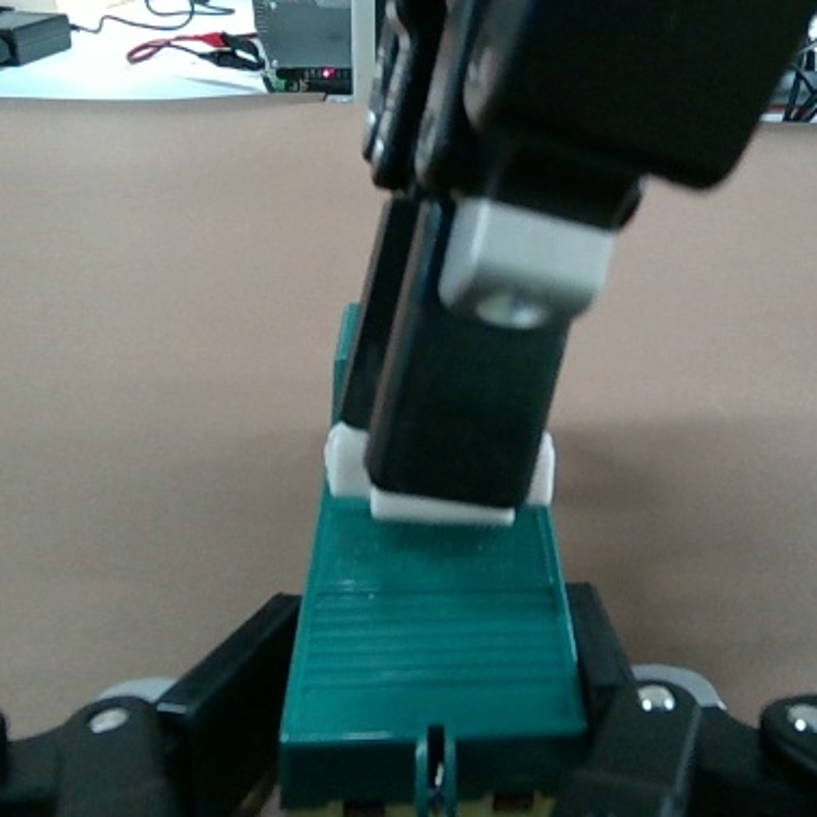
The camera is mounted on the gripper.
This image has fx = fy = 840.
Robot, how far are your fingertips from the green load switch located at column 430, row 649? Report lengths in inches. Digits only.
1.7
